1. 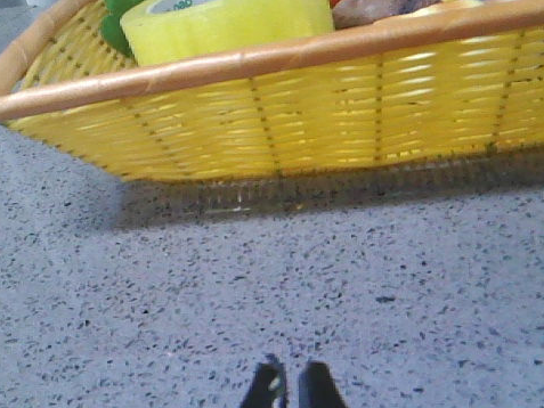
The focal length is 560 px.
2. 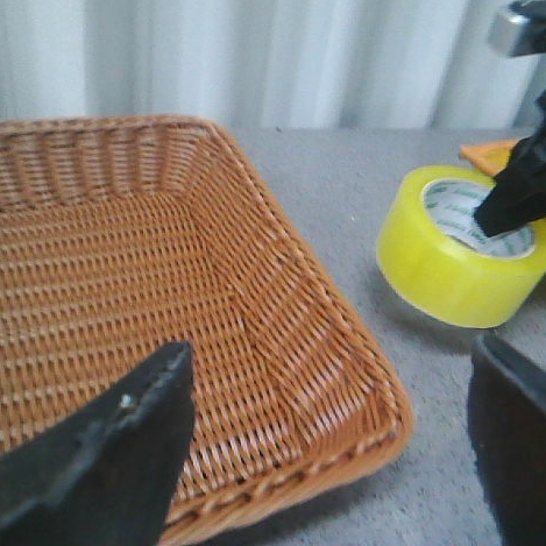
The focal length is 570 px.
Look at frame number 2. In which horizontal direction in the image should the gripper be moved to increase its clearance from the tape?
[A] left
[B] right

A

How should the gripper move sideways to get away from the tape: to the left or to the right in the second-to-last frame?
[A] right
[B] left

A

